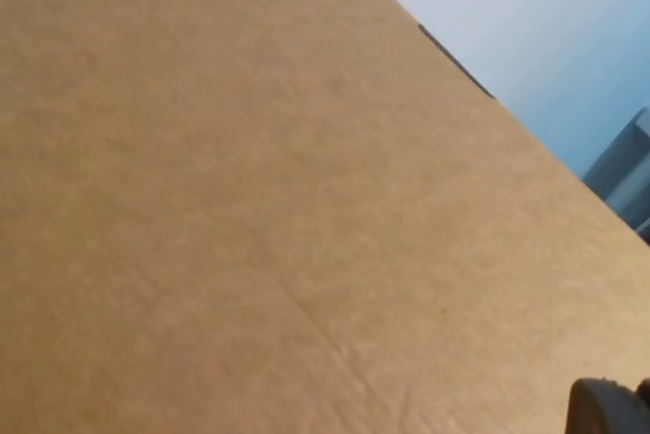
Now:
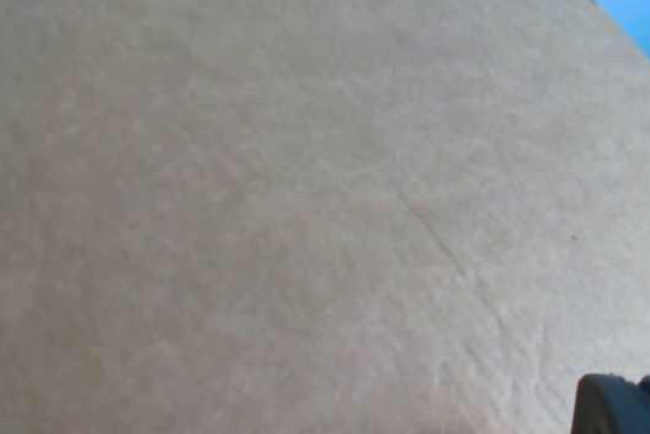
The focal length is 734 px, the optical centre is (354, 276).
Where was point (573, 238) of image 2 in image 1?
[442, 311]
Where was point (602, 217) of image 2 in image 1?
[473, 290]
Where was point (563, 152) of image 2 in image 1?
[442, 239]
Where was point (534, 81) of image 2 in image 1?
[422, 181]
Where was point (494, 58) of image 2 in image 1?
[385, 166]
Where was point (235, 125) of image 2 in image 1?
[151, 255]
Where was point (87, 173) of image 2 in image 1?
[33, 307]
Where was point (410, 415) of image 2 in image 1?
out of view
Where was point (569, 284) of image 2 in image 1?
[434, 350]
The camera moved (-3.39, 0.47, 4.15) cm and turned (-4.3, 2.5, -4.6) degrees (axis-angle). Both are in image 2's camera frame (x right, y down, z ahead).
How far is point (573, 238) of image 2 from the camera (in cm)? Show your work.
Same point in image 1: (442, 311)
Lens distortion: small
Without the rotation = (442, 311) rotated by (4.3, -2.5, 4.6) degrees = (409, 262)
Shift in x = 409 - 573 = -164 px
Pixels from centre = 409 - 354 = 55 px
Depth = (focal length * move right - pixels from centre * move ahead) / shift = (734 * (-3.39) - 55 * 4.15) / (-164) = (-2488.26 - 228.25) / (-164) = -2716.51 / (-164) = 16.6 cm
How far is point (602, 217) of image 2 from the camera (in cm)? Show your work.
Same point in image 1: (473, 290)
Lens distortion: small
Without the rotation = (473, 290) rotated by (4.3, -2.5, 4.6) degrees = (441, 243)
Shift in x = 441 - 602 = -161 px
Pixels from centre = 441 - 354 = 87 px
Depth = (focal length * move right - pixels from centre * move ahead) / shift = (734 * (-3.39) - 87 * 4.15) / (-161) = (-2488.26 - 361.05) / (-161) = -2849.31 / (-161) = 17.7 cm
